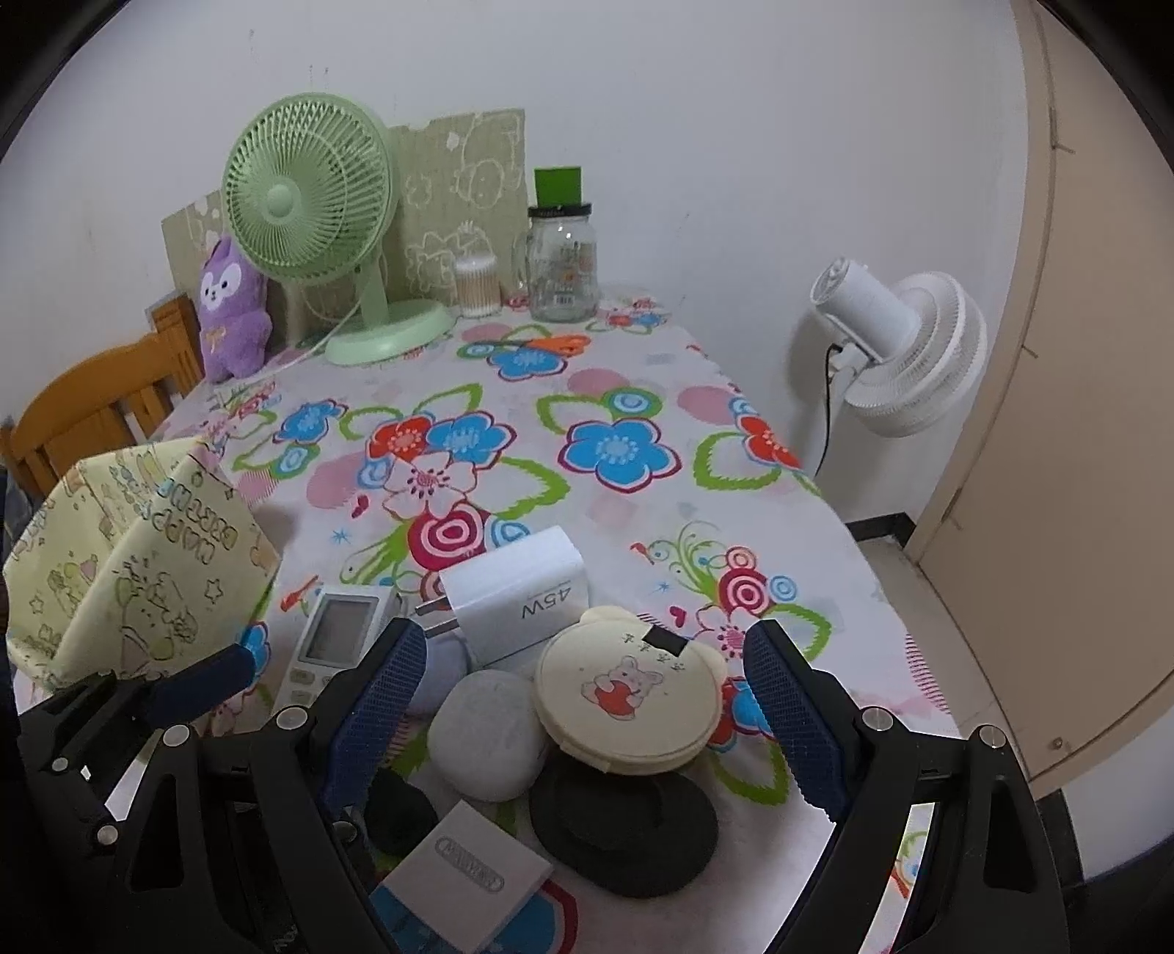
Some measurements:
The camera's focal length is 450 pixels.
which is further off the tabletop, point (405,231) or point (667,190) point (667,190)
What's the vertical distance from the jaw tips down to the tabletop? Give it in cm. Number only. 6.6
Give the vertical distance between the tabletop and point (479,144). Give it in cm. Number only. 23.3
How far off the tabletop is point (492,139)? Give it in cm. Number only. 23.7
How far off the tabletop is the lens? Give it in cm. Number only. 18.0
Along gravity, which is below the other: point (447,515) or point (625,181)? point (447,515)
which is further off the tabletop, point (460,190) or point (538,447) point (460,190)
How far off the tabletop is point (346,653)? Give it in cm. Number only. 1.9
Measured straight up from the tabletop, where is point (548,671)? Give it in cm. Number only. 2.4
